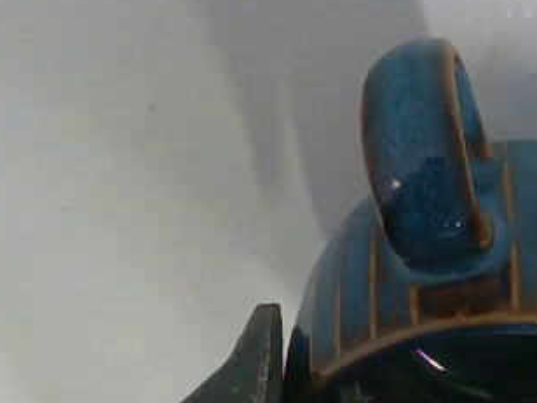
Operator: Can you estimate how long the handle at x=422, y=126 is, in cm?
Robot: Approximately 3.1 cm.
Operator: Camera distance of the mug at x=530, y=276, in cm?
Robot: Approximately 9.3 cm.
Operator: How far apart are the mug at x=530, y=276 and the handle at x=422, y=126 in real space, point to point, in cm?
Robot: Approximately 2.5 cm.
Operator: What distance separates the handle at x=422, y=126 from the camera, in cm?
Robot: Approximately 9.0 cm.
